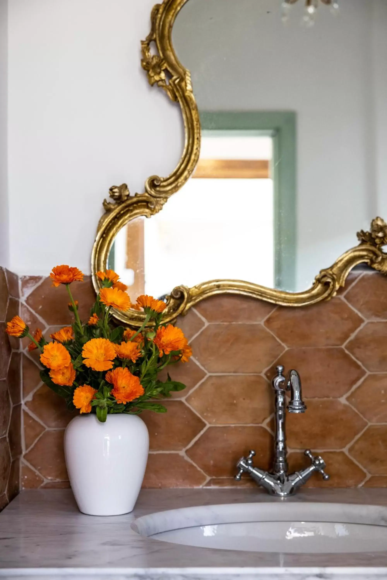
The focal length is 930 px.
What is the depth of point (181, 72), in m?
1.497
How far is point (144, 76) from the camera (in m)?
1.513
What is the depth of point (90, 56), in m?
1.516
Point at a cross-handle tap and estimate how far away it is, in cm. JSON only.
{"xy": [280, 450], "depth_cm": 142.2}
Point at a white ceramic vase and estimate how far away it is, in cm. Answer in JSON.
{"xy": [106, 461], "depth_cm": 128.2}
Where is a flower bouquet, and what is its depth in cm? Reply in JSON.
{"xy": [107, 384], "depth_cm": 130.9}
